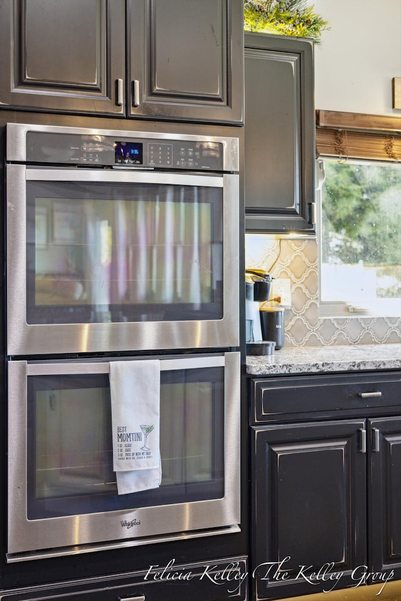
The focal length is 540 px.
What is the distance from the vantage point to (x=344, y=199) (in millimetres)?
2879

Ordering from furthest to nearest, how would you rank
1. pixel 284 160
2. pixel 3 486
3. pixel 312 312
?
pixel 312 312 > pixel 284 160 > pixel 3 486

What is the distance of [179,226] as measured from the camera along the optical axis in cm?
186

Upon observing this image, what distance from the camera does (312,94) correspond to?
7.57 feet

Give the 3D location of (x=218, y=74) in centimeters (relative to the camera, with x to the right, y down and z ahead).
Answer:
(6, -80, 192)

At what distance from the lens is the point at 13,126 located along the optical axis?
5.59 ft

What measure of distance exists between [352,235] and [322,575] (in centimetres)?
166

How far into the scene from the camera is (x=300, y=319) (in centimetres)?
270

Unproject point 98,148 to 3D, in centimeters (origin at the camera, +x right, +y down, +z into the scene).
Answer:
(-33, -50, 178)

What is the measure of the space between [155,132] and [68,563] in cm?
145

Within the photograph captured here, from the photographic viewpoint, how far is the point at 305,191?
7.55 feet

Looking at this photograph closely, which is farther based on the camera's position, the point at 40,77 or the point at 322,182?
the point at 322,182

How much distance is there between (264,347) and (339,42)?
5.38 feet

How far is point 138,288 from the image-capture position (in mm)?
1819

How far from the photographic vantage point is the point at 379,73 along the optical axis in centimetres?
280

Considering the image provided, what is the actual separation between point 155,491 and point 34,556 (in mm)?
422

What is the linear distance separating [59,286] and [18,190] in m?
0.33

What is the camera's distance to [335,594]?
6.67 feet

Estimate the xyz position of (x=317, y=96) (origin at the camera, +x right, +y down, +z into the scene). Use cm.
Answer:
(59, -102, 271)

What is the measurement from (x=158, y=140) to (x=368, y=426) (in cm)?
130

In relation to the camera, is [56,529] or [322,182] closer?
[56,529]

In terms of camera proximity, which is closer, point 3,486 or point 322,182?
point 3,486

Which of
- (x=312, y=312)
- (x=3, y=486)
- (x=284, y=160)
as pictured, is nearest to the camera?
(x=3, y=486)
